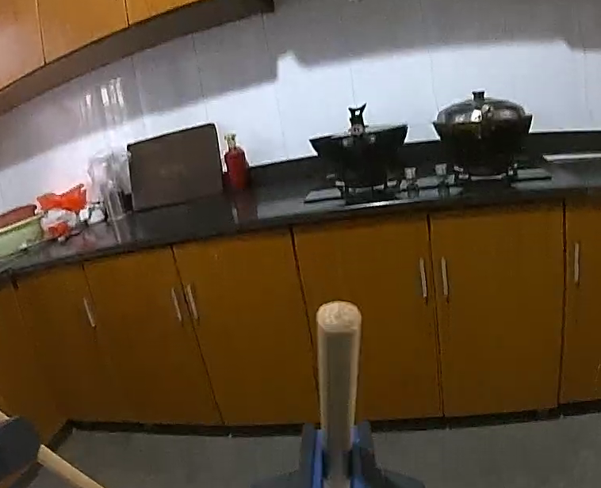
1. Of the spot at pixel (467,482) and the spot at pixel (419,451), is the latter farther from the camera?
Yes
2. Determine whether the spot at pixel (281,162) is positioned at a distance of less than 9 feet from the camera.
Yes
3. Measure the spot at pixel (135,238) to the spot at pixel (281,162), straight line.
2.2 feet
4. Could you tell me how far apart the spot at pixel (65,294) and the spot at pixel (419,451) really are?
4.4 feet
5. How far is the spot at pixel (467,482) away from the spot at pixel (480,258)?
2.1 feet
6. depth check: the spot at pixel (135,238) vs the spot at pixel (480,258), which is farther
The spot at pixel (135,238)
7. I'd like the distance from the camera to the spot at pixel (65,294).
5.4 feet
